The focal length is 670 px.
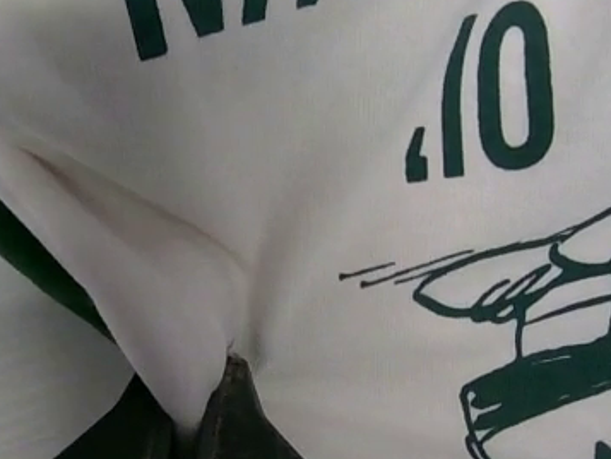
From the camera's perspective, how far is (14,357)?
14.6cm

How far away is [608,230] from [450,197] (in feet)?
0.131

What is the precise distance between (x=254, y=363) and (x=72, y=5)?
8.3cm

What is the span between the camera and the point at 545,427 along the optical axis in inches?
6.84

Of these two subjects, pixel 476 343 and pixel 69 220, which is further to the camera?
pixel 476 343

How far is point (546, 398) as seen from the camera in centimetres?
17.2

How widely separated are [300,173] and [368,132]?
17 millimetres

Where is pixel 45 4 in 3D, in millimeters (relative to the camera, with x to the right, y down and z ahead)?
(-49, -42, 125)

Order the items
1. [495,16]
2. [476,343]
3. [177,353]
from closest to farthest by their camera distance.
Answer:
[177,353] < [495,16] < [476,343]

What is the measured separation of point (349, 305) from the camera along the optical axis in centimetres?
15.4

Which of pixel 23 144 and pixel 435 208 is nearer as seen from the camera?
pixel 23 144

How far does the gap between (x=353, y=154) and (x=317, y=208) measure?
0.013 metres

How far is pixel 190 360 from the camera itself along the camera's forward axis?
0.411ft

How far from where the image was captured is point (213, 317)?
0.138m

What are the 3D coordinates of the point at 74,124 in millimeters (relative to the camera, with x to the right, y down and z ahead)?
(-45, -20, 128)

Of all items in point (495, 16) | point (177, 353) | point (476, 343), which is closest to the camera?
point (177, 353)

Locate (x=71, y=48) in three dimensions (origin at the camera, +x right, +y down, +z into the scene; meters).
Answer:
(-0.045, -0.034, 0.127)

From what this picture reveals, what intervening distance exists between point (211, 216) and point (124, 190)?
0.018 m

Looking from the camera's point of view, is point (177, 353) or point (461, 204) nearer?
point (177, 353)

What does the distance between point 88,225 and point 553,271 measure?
10.6cm

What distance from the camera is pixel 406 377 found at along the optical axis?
16.5cm

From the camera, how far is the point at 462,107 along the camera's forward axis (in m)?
0.147

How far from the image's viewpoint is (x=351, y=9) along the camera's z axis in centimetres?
14.0
